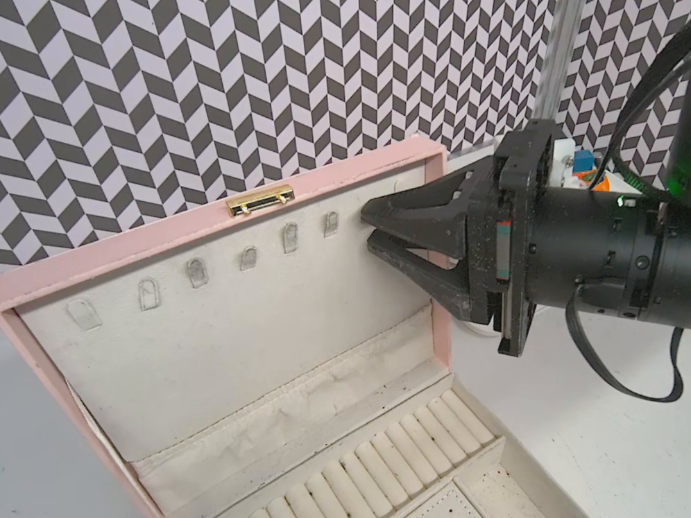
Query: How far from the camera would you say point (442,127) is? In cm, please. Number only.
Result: 75.4
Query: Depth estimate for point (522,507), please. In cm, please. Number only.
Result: 32.6
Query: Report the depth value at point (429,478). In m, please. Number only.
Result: 0.323
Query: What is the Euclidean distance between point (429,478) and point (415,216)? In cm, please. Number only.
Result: 19.1
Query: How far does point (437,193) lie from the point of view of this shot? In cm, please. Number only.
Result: 26.7
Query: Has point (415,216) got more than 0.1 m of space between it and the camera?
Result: Yep.
